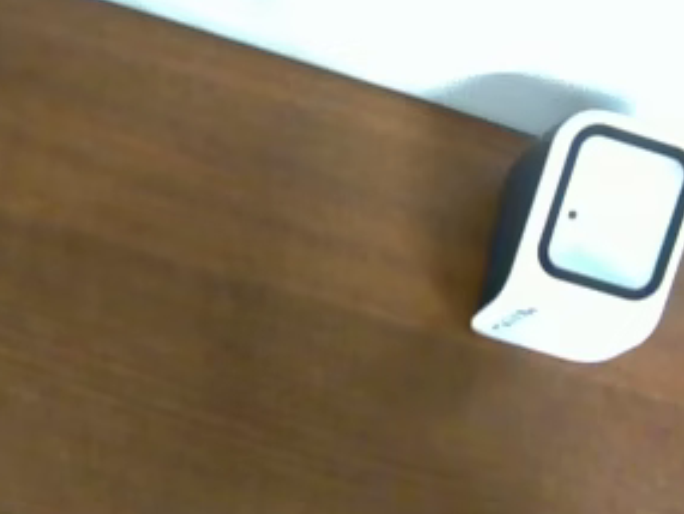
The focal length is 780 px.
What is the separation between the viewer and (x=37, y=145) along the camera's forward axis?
454 mm

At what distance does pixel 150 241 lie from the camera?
0.458 m

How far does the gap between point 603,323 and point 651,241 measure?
52mm

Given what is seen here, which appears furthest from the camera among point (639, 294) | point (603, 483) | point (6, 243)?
point (603, 483)

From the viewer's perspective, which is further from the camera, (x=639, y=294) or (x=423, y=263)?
(x=423, y=263)

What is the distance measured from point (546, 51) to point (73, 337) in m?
0.314

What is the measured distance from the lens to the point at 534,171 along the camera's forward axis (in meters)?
0.478

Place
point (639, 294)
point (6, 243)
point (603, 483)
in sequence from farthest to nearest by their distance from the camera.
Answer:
point (603, 483) → point (639, 294) → point (6, 243)

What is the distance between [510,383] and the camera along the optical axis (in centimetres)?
50.0

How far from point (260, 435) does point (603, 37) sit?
0.942 ft

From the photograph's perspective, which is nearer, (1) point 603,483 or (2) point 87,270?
(2) point 87,270

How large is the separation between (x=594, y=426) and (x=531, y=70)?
22.0 cm

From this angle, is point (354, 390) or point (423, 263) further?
point (423, 263)

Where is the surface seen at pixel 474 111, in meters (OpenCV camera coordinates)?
(0.084, -0.095, 0.544)

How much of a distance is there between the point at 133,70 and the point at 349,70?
0.458 ft

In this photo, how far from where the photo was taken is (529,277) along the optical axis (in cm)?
44.9

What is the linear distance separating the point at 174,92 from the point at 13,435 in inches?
9.13

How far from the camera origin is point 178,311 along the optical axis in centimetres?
45.1

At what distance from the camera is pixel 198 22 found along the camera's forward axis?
505 millimetres

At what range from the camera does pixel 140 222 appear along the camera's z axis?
1.507ft

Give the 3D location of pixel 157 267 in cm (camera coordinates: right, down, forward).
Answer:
(-11.0, 0.6, 45.5)

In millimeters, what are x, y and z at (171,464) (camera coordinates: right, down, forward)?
(-96, 117, 425)

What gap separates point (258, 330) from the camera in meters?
0.462
